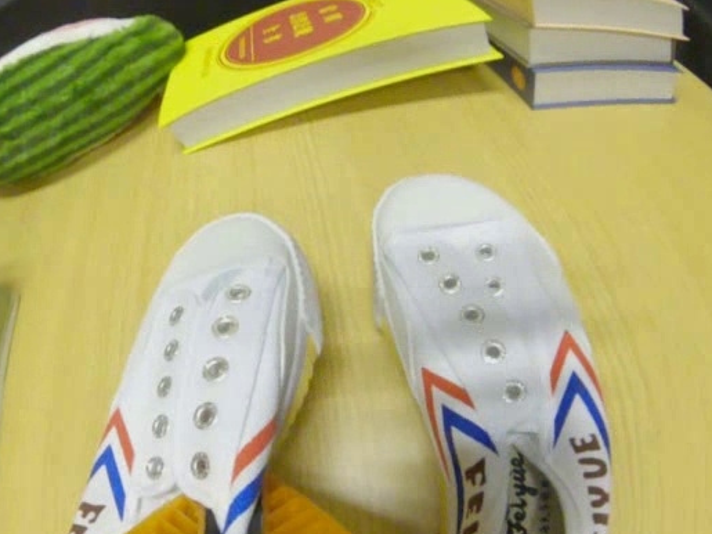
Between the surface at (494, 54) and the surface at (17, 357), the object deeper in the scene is the surface at (494, 54).
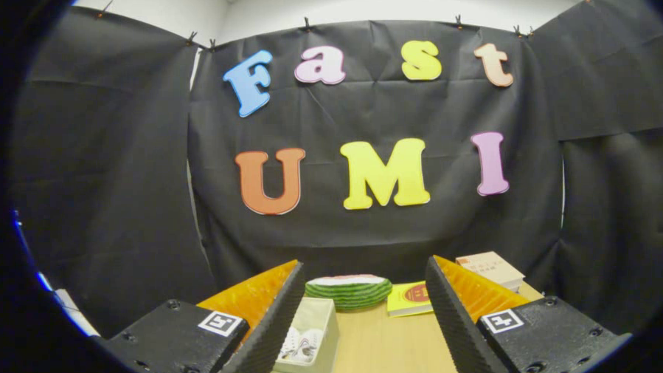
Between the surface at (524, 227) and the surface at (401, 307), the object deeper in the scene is the surface at (524, 227).
